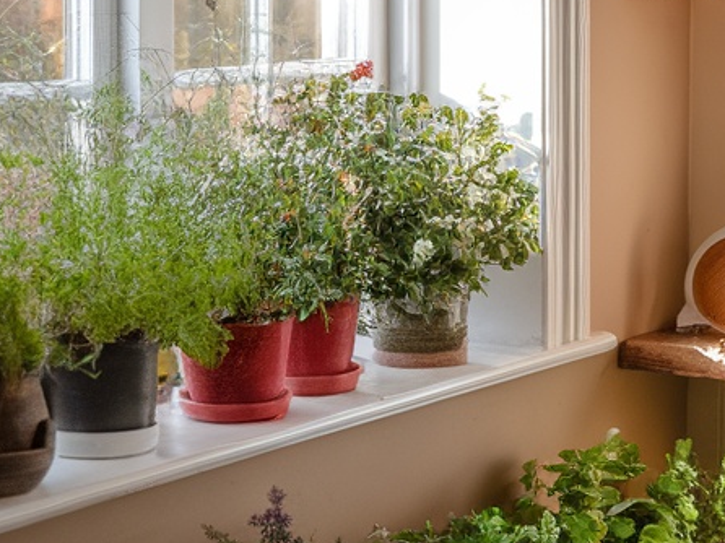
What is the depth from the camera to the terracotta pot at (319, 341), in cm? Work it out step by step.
Edge pixels: (333, 304), (332, 395)
True size parallel to the image plane: about 12.3 cm
Apparent size = sqrt((333 - 332)^2 + (395 - 304)^2) = 91 px
Focal length: about 2050 px
Distance = focal length * true size / apparent size = 2050 * 12.3 / 91 = 277.1 cm
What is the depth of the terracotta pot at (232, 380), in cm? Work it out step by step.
Edge pixels: (181, 369), (287, 369)
True size parallel to the image plane: about 13.3 cm
Apparent size = 287 - 181 = 106 px
Distance = focal length * true size / apparent size = 2050 * 13.3 / 106 = 257.2 cm
